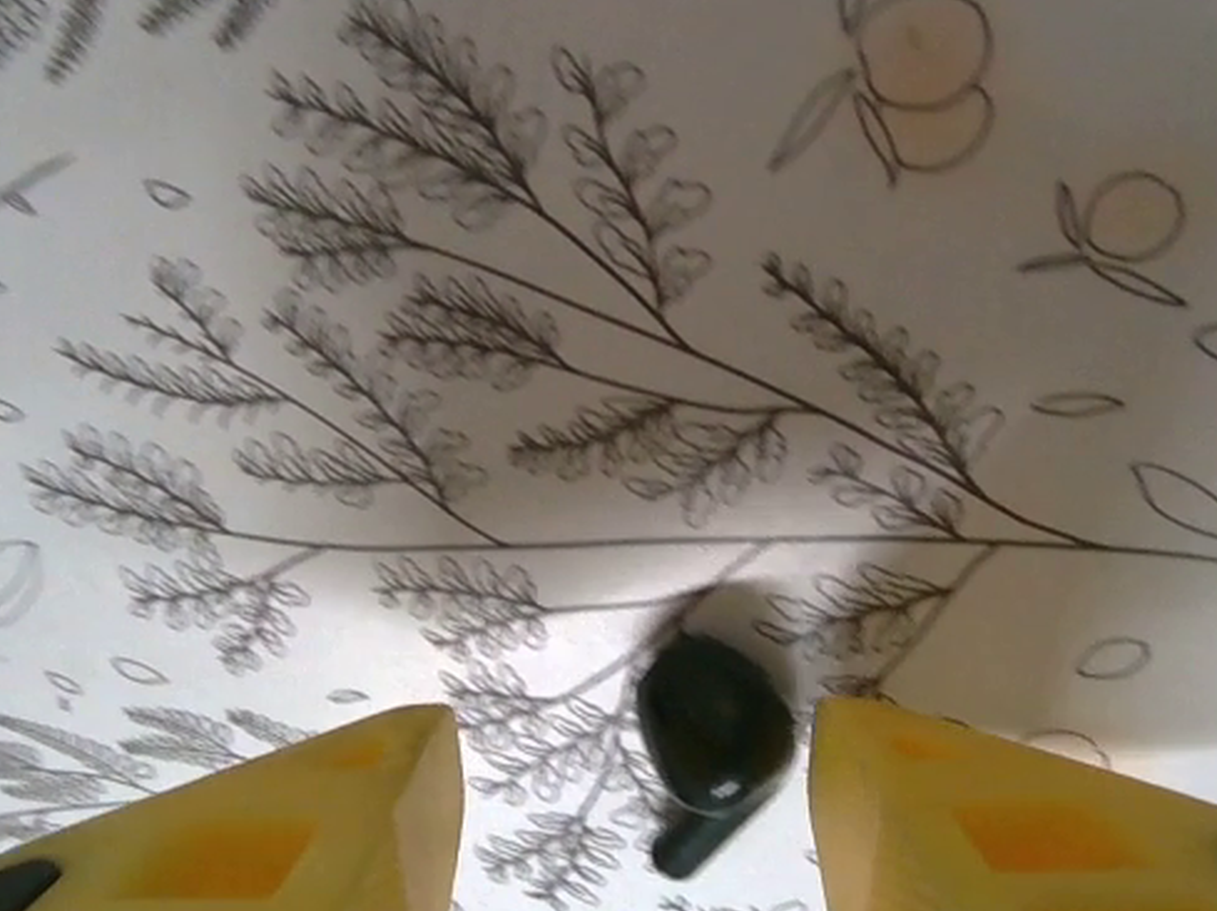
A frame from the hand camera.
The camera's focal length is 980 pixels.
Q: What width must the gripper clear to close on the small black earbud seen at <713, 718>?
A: 14 millimeters.
